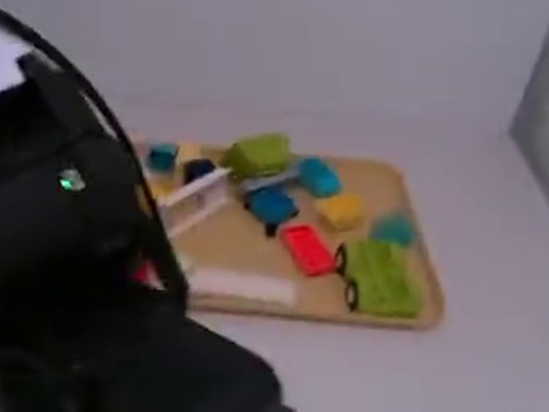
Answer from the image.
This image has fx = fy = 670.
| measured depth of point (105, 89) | 91 centimeters. |
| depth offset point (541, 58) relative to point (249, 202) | 18 centimeters. |
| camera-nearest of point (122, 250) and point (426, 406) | Point (122, 250). |
